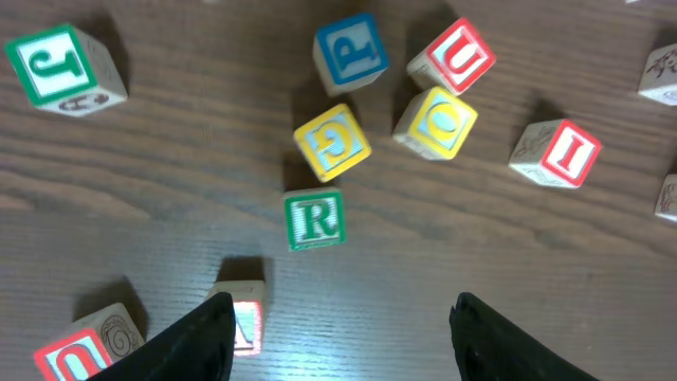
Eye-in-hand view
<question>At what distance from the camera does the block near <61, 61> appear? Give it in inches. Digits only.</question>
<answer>6.1</answer>
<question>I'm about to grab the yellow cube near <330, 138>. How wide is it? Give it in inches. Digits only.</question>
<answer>1.2</answer>
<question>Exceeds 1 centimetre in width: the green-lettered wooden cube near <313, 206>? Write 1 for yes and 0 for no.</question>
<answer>1</answer>
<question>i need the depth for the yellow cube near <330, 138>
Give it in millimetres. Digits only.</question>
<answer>174</answer>
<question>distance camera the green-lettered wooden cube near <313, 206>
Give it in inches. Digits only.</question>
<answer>6.9</answer>
